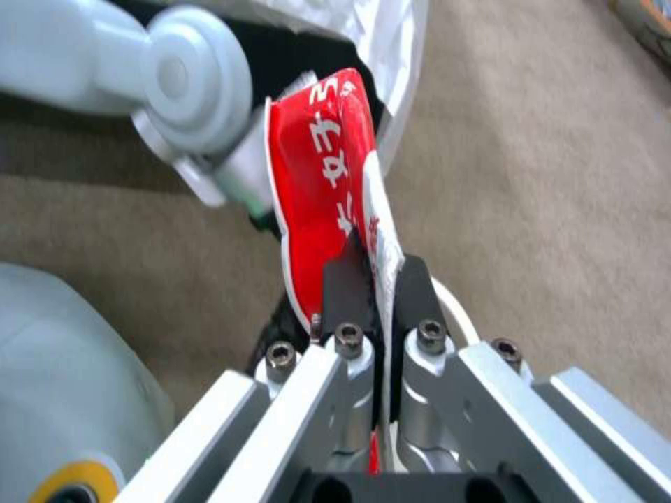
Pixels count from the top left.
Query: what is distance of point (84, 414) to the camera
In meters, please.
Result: 0.367 meters
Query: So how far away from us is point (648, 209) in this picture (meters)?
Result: 1.074 meters
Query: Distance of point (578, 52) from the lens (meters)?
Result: 1.492 meters
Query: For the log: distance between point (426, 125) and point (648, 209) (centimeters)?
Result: 73.5 centimeters
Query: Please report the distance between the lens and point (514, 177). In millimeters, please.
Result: 1026 millimeters
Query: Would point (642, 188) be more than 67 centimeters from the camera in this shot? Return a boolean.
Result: true
